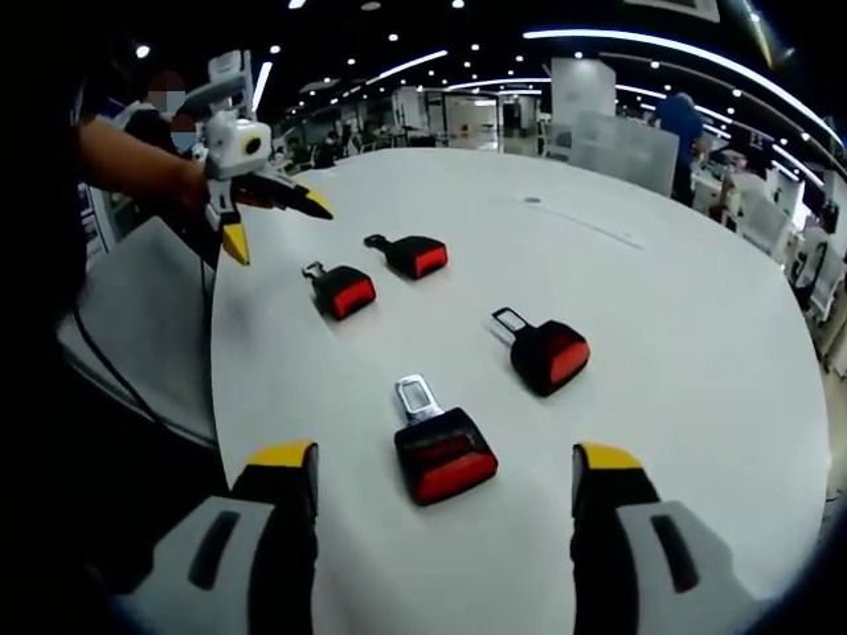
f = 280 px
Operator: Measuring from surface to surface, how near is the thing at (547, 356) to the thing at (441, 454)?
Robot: About 5.9 cm
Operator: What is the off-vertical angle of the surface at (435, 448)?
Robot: About 88°
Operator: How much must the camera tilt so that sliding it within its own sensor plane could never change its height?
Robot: About 50°
